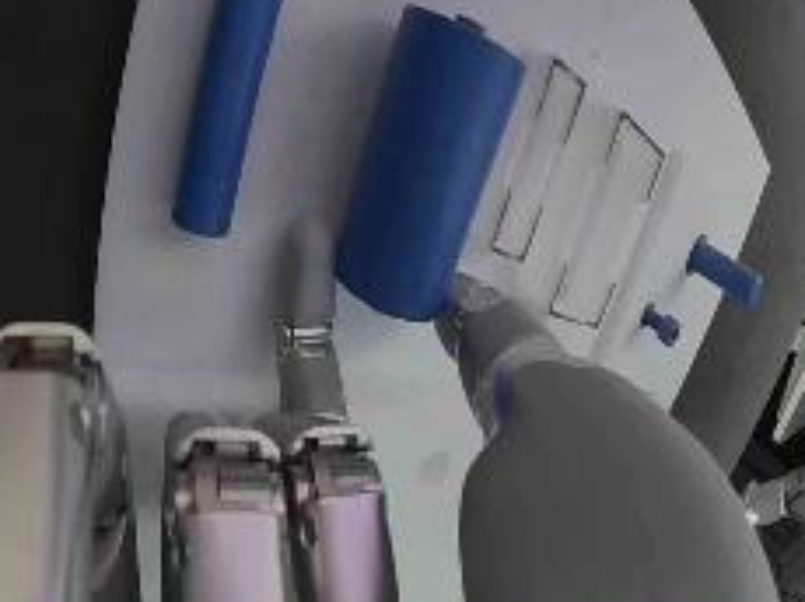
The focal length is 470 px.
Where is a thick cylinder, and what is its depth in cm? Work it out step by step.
Location: (421, 155)
Edges: (365, 147), (484, 187)
Size in the image = √((484 - 365)² + (187 - 147)²) = 126 px
Physical size ≈ 3.1 cm
Depth = focal length · physical size / size in the image = 470 · 3.1 / 126 = 11.6 cm
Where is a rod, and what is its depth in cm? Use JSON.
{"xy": [229, 92], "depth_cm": 9.0}
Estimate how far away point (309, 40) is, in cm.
10.7
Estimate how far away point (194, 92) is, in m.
0.10
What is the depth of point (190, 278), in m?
0.12
